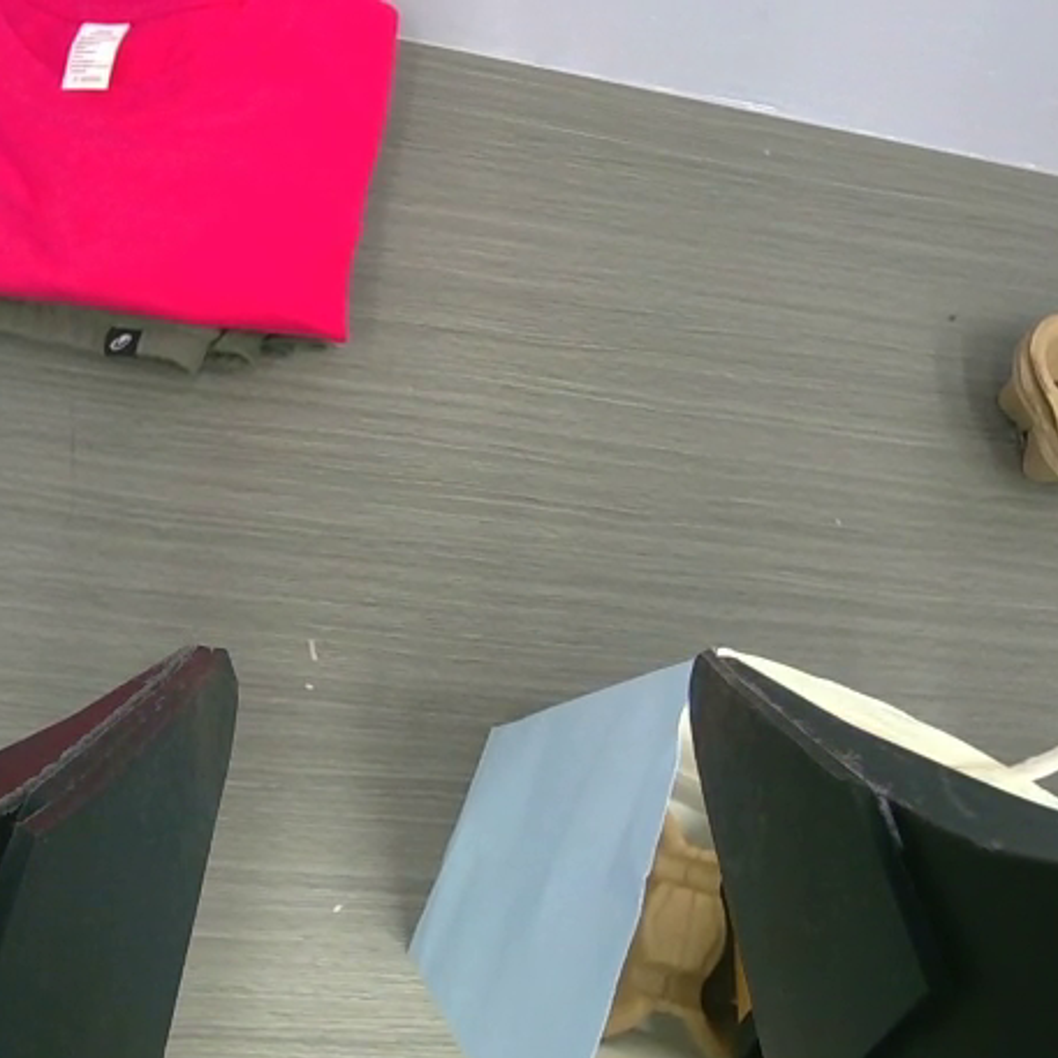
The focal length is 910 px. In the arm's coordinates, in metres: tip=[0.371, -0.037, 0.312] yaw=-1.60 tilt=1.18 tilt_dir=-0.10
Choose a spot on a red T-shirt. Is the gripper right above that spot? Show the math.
Red T-shirt: at (193, 190)
Where the gripper would land: (364, 782)
Offset right in the picture ≈ -0.094 m
Offset up in the picture ≈ 0.266 m
Picture right, in the arm's axes = (cos(yaw), sin(yaw)) = (cos(-1.60), sin(-1.60)) = (-0.029, -1.000)
Picture up, in the arm's axes = (-sin(yaw), cos(yaw)) = (1.000, -0.029)
Move = offset right × picture right + offset up × picture up = -0.094 × (-0.029, -1.000) + 0.266 × (1.000, -0.029) = (0.269, 0.086) m
Target = tip + move = (0.371, -0.037) + (0.269, 0.086) = (0.640, 0.049) m
Length of the move = √(0.269² + 0.086²) = 0.282 m
Lined up (within 0.02 m)? 0.282 ≥ 0.02, so no
